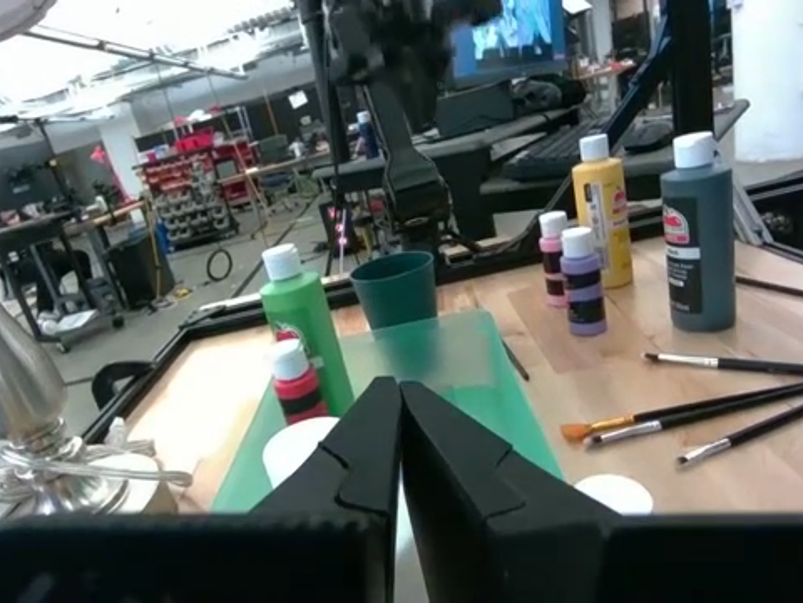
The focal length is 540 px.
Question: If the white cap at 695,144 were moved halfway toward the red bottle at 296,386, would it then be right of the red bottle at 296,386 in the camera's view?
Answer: Yes.

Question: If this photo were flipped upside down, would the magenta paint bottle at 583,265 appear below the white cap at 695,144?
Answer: No.

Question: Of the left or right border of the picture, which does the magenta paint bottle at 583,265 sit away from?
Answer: Left.

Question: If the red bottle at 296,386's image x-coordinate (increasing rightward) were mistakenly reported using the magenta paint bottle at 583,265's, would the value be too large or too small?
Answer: Too large.

